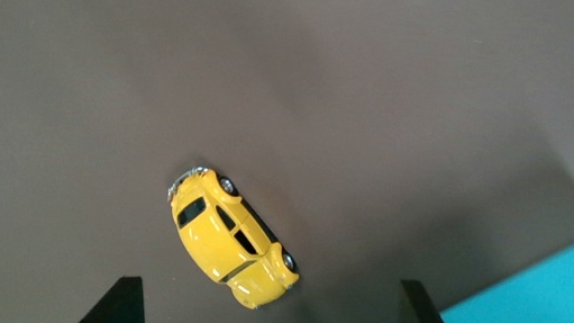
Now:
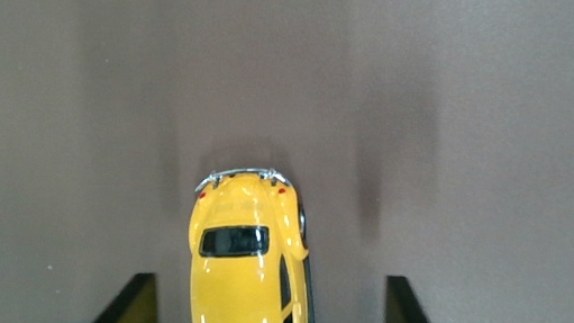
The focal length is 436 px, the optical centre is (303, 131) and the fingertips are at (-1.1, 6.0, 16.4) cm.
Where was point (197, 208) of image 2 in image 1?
[172, 208]
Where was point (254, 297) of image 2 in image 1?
[215, 236]
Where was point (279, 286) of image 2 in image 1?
[225, 224]
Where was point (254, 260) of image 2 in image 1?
[203, 215]
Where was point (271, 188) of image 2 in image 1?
[199, 177]
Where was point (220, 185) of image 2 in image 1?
[177, 190]
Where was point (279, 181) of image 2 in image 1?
[201, 171]
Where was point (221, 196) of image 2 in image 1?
[179, 195]
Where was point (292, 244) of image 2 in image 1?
[222, 201]
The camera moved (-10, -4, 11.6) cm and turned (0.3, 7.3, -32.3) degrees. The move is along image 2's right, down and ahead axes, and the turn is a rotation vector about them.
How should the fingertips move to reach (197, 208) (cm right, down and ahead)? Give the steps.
Same point in image 1: (172, 208)
Lens distortion: small
With the camera's turn undone = (172, 208) rotated by (-0.3, -7.3, 32.3) degrees = (88, 112)
Shift in x = 88 - 197 = -109 px
Pixels from centre = 88 - 303 = -215 px
Depth = (focal length · move right - pixels from centre · move ahead) / shift = (436 · (-10) - (-215) · 11.6) / (-109) = (-4360 - (-2494)) / (-109) = -1866 / (-109) = 17.1 cm
Right of the camera = (x - centre x) · depth / focal length = (197 - 303) · 17.1 / 436 = -4.2 cm
Down from the camera = (y - centre y) · depth / focal length = (208 - 131) · 17.1 / 436 = 3.0 cm
From the fingertips = (right, down, depth) - fingertips = (-4.2, 3.0, 17.1) - (-1.1, 6.0, 16.4) = (-3.1, -3.0, 0.7) cm
Between the fingers? no
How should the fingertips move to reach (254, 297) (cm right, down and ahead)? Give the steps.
Same point in image 1: (215, 236)
Lens distortion: small
With the camera's turn undone = (215, 236) rotated by (-0.3, -7.3, 32.3) degrees = (112, 161)
Shift in x = 112 - 254 = -142 px
Pixels from centre = 112 - 303 = -191 px
Depth = (focal length · move right - pixels from centre · move ahead) / shift = (436 · (-10) - (-191) · 11.6) / (-142) = (-4360 - (-2215.6)) / (-142) = -2144.4 / (-142) = 15.1 cm
Right of the camera = (x - centre x) · depth / focal length = (254 - 303) · 15.1 / 436 = -1.7 cm
Down from the camera = (y - centre y) · depth / focal length = (297 - 131) · 15.1 / 436 = 5.7 cm
From the fingertips = (right, down, depth) - fingertips = (-1.7, 5.7, 15.1) - (-1.1, 6.0, 16.4) = (-0.6, -0.3, -1.3) cm
Between the fingers? yes
